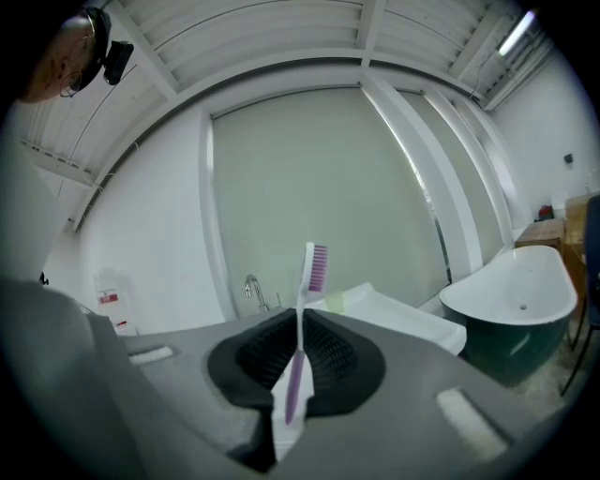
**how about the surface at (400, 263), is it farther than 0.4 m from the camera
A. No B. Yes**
B.

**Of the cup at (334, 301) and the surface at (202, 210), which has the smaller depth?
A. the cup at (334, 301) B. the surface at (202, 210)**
A.

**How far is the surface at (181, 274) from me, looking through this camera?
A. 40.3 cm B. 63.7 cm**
B.

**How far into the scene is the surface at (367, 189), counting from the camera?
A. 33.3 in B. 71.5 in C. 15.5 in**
A.

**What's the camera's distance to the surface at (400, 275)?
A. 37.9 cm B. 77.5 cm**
B.

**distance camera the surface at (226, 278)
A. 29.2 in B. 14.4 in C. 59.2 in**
A.

